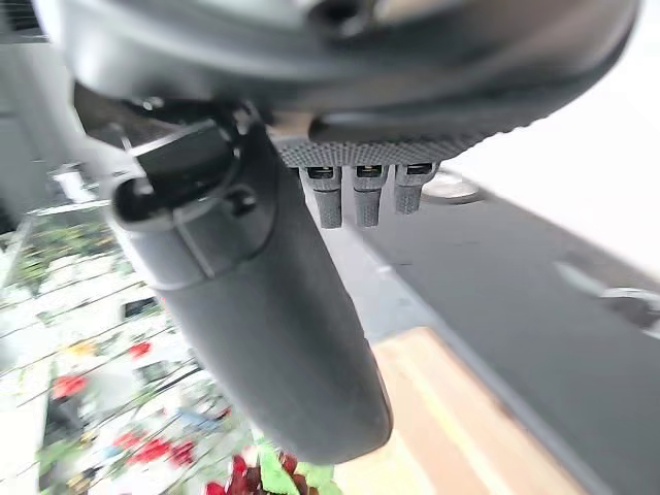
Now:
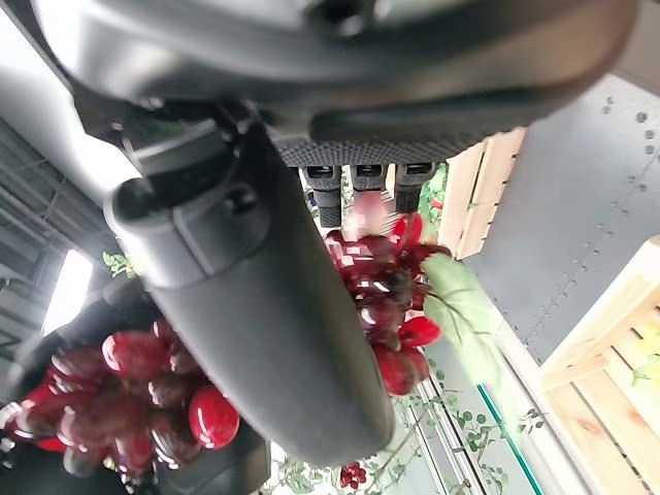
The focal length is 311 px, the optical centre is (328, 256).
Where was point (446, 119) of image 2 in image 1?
on the gripper
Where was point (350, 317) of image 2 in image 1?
on the gripper
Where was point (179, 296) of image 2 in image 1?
on the gripper
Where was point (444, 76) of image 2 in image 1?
on the gripper
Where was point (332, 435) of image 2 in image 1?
on the gripper
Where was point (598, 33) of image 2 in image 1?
on the gripper
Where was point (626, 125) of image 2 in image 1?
[370, 280]
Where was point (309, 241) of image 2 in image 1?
on the gripper
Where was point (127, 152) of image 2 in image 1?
on the gripper
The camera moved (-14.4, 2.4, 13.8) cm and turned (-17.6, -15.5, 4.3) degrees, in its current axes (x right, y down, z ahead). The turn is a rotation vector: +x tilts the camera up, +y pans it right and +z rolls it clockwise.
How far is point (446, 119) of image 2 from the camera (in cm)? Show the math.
In image 1: it moves with the camera, so can't triangulate
Depth by eye ≈ 5.5 cm
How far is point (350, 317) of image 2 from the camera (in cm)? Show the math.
In image 1: it moves with the camera, so can't triangulate
Depth by eye ≈ 7.2 cm
